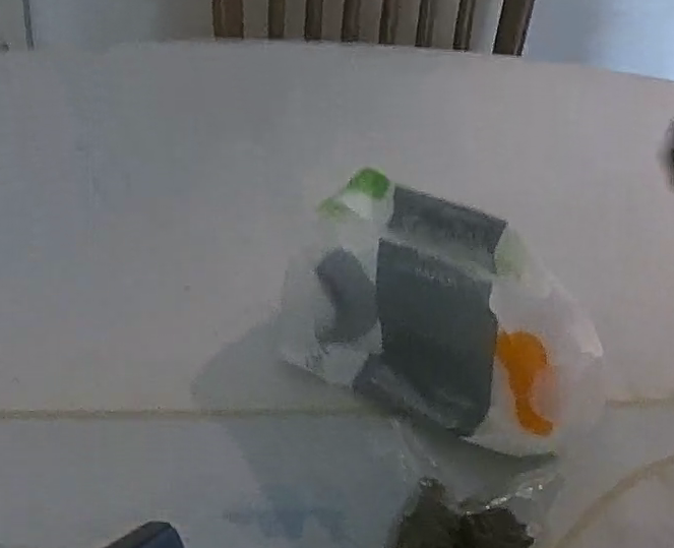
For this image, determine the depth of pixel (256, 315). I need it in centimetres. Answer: Depth: 28.9 cm.
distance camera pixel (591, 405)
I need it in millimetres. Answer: I'd say 230 mm.
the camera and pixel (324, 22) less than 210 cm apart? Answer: Yes
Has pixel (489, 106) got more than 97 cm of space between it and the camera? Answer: No
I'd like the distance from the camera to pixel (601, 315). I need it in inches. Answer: Somewhere near 11.8 in.
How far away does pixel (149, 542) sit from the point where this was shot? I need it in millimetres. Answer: Pixel (149, 542) sits about 122 mm away.
